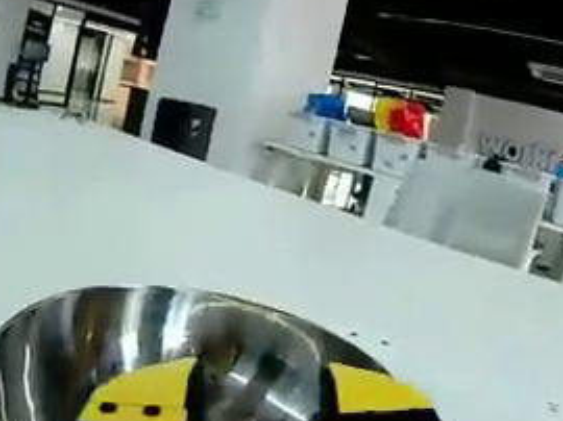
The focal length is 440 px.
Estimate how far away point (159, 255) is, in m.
0.56
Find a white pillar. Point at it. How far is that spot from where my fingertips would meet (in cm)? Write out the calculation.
Where the fingertips would meet: pixel (298, 333), depth ≈ 12.8 cm
White pillar: pixel (247, 28), depth ≈ 287.1 cm
Ahead = object depth − fingertip depth = 287.1 − 12.8 = 274.3 cm
Right of the fingertips ≈ -11.2 cm
Down from the fingertips ≈ -89.8 cm
Distance = √(ahead² + right² + down²) = √(274.3² + (-11.2)² + (-89.8)²) = 288.8 cm
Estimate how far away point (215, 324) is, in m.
0.24
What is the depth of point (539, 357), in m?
0.44
